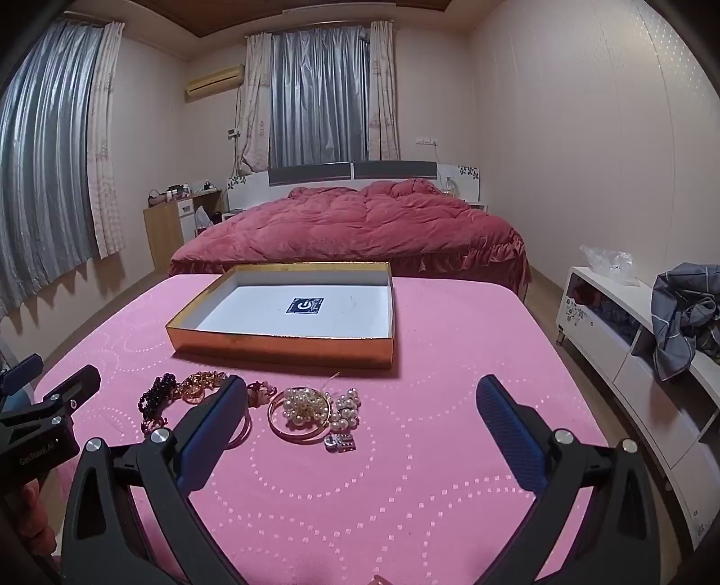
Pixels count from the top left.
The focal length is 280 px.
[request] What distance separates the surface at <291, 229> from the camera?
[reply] about 1.10 m
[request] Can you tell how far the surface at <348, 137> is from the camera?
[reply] about 2.44 m
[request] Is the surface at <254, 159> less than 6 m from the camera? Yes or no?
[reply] yes
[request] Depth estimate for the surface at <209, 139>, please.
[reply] about 2.41 m
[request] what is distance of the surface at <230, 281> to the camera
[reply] about 0.44 m
